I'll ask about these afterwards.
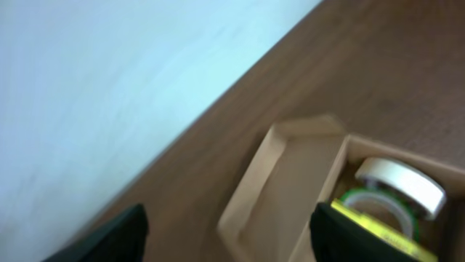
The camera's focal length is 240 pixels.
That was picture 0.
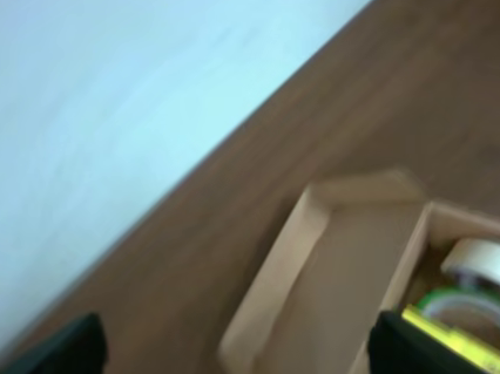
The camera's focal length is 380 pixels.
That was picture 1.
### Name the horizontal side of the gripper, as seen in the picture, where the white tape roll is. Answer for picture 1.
Right.

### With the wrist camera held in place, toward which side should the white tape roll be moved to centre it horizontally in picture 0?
Left.

